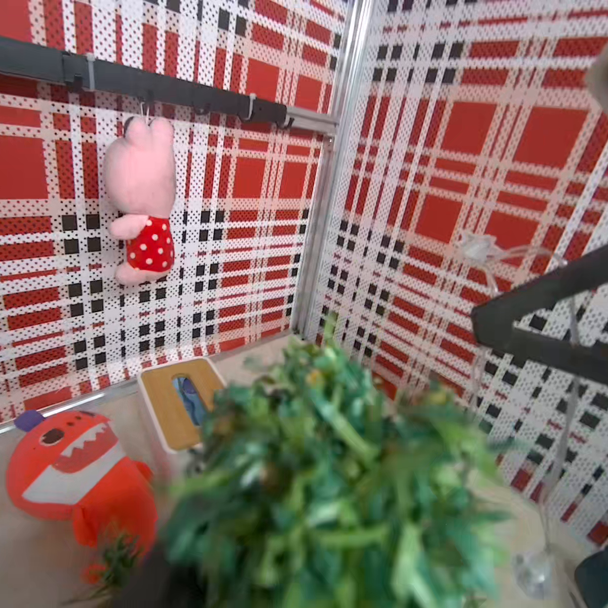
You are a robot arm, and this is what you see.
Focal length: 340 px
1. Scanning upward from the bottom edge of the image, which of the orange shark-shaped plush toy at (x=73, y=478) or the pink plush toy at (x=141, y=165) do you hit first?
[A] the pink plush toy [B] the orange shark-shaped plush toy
[B] the orange shark-shaped plush toy
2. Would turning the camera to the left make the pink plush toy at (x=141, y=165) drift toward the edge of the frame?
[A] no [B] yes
[A] no
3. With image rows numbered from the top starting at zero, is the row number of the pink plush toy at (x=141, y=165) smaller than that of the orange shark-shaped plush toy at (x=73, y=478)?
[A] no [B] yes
[B] yes
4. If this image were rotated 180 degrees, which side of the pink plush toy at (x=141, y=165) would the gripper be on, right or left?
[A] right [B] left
[B] left
